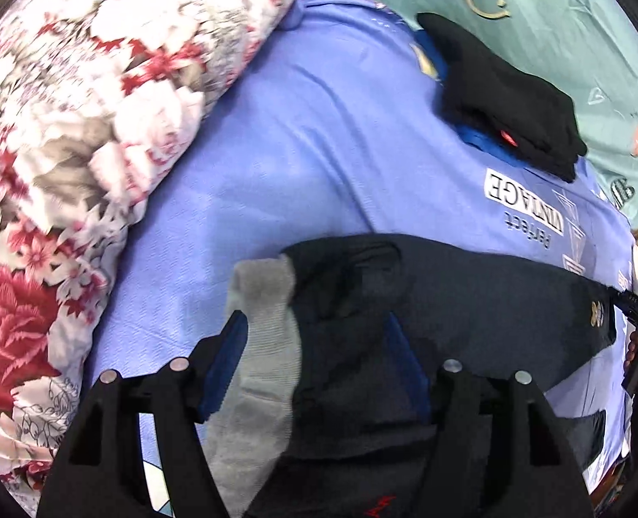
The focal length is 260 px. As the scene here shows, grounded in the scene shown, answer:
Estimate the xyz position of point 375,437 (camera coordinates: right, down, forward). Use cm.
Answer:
(3.7, 11.5, 13.7)

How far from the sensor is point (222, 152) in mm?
179

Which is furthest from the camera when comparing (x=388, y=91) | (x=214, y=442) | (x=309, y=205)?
(x=388, y=91)

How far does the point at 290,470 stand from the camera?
0.406 feet

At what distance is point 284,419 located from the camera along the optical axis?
13.4 cm

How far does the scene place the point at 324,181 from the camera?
188 millimetres

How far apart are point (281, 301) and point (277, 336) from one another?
0.067 feet

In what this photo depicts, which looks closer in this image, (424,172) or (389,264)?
(389,264)

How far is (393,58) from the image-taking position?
238mm

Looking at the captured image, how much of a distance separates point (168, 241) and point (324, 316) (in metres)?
0.110

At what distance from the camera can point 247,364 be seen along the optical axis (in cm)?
13.8

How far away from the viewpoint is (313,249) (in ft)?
0.537

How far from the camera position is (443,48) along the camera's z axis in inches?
8.25

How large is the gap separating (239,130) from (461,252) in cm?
20.6

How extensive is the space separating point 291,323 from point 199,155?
0.464 feet

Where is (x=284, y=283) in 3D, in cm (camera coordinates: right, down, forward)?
(-2.0, 1.4, 15.2)

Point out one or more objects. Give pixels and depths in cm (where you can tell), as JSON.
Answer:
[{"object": "grey cuff", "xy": [264, 317], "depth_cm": 14.5}, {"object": "pants", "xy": [462, 308], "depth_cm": 17.3}, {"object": "bed", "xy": [315, 147], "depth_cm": 19.6}, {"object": "floral quilt", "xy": [83, 147]}]

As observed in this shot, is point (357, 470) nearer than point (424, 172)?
Yes
